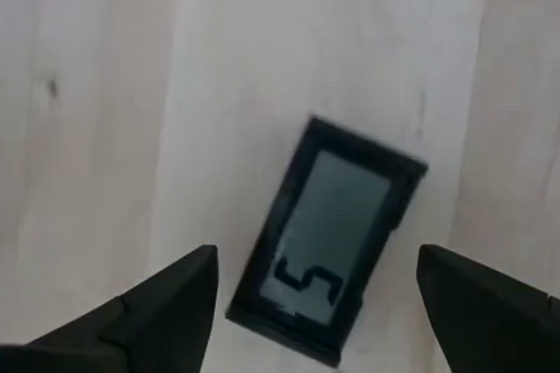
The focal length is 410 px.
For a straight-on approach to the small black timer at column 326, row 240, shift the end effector 0.3 cm to the right and 0.4 cm up.
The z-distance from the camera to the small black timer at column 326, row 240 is 11.1 cm.
